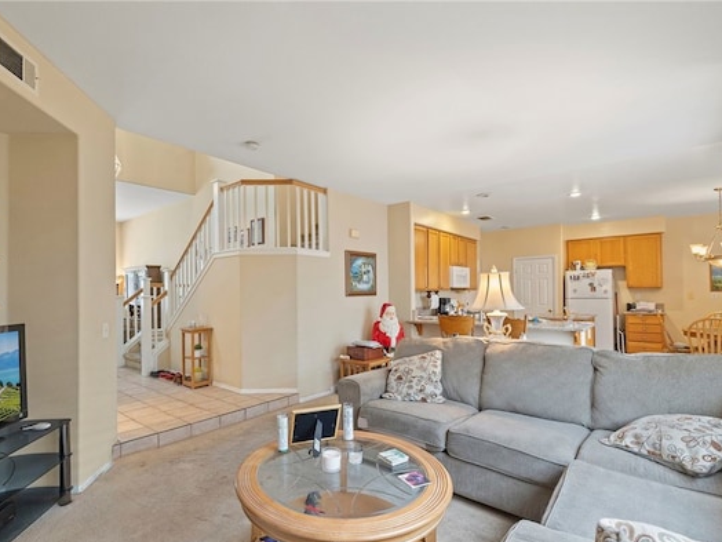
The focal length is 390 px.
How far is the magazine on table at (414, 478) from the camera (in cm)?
176.1
